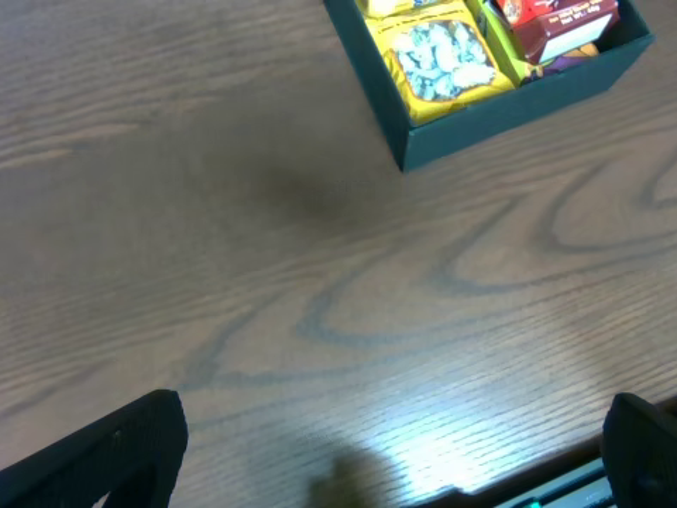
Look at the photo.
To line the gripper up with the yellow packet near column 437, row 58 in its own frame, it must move 53 mm up.
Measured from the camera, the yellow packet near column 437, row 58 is 370 mm away.
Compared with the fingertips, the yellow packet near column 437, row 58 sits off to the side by 38 mm to the right.
